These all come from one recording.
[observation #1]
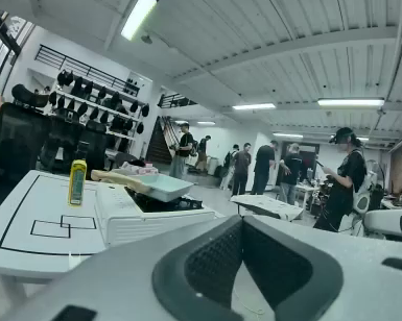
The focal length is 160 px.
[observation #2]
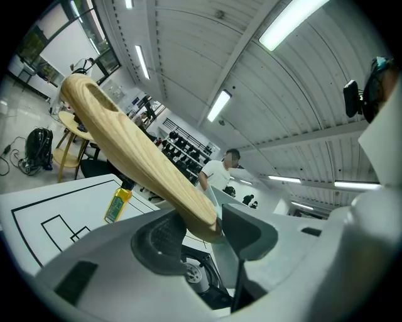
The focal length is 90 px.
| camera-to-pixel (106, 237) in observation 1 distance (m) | 0.34 |
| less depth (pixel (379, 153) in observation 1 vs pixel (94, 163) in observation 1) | pixel (94, 163) in observation 1 |
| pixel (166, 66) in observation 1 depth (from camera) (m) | 3.40 |
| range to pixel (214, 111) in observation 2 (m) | 2.10 |
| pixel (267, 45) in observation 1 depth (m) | 1.82 |
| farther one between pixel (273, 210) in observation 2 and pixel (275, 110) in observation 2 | pixel (273, 210) in observation 2 |
